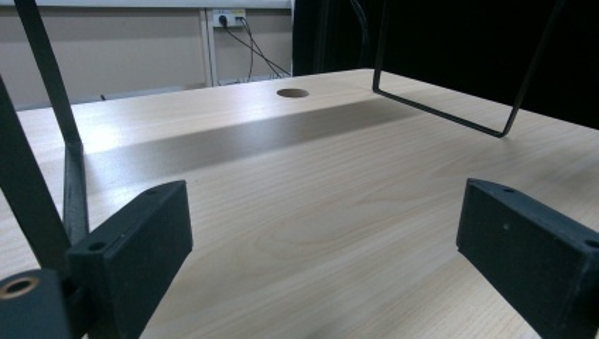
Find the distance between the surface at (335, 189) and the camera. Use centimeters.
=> 22.6 cm
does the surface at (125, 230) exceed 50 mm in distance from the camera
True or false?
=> true
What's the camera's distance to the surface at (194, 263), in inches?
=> 6.3 in
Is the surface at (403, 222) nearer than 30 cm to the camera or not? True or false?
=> true
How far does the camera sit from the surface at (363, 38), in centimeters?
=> 129.1 cm
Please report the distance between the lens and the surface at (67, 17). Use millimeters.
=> 1068 mm
